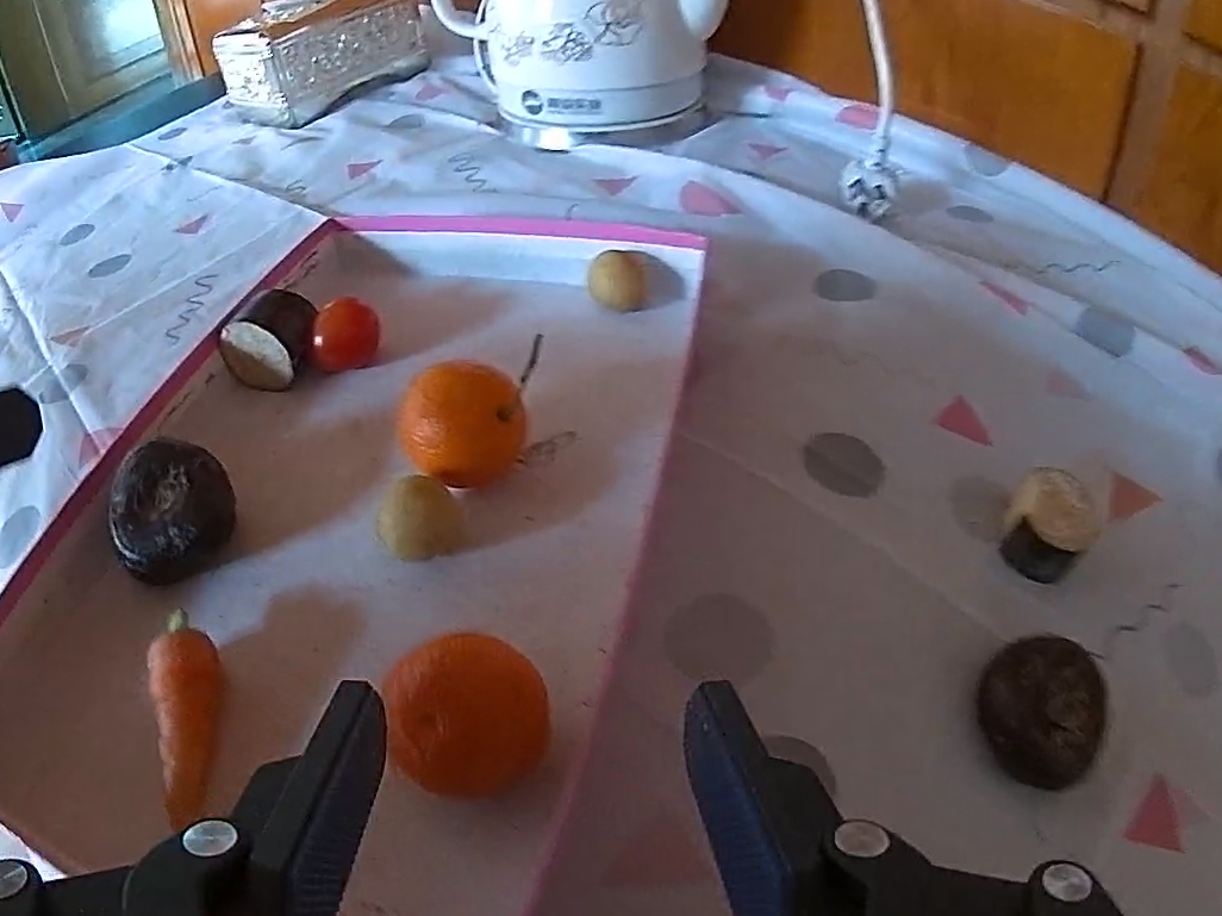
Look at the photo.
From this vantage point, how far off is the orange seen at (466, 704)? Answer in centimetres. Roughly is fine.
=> Roughly 15 centimetres from the viewpoint.
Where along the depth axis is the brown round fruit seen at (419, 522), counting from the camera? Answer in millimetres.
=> Somewhere near 204 millimetres.
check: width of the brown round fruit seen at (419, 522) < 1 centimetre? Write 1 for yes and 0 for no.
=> 0
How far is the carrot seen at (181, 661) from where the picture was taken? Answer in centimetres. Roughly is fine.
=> Looks like 18 centimetres.
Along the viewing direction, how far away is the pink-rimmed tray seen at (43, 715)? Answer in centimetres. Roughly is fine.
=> Somewhere near 19 centimetres.
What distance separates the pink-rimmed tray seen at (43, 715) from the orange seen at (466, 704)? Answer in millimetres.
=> ~149 millimetres
